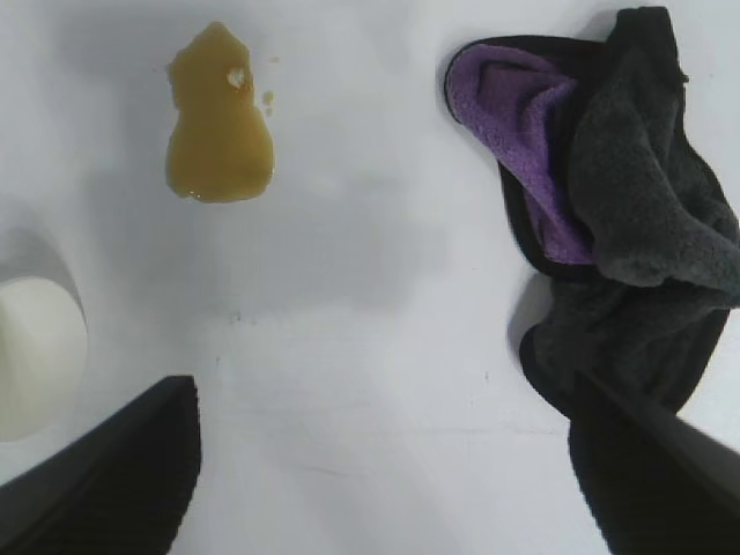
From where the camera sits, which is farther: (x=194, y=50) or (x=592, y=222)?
(x=194, y=50)

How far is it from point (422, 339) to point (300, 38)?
144mm

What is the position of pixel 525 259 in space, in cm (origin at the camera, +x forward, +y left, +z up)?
(25.3, -6.5, 0.2)

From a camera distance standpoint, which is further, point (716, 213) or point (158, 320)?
point (158, 320)

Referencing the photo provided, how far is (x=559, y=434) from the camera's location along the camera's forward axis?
0.25 meters

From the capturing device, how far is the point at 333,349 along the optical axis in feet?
0.89

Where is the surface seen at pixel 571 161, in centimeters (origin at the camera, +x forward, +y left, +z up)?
(21.0, -7.0, 3.6)

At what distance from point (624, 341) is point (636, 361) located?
12mm

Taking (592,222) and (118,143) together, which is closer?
(592,222)

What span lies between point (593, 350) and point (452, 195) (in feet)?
0.28

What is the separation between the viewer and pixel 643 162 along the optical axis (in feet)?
0.65

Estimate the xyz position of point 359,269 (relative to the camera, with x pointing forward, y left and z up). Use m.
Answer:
(0.266, 0.007, -0.003)

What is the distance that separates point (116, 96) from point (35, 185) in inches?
2.41

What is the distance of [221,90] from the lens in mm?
271

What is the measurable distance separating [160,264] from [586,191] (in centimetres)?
19.4

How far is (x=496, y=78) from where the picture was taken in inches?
9.22

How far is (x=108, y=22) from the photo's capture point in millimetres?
283

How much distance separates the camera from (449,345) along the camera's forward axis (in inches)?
10.27

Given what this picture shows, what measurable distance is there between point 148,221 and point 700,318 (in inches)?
9.41

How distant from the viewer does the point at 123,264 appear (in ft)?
0.95

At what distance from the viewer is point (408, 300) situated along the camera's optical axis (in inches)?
10.35
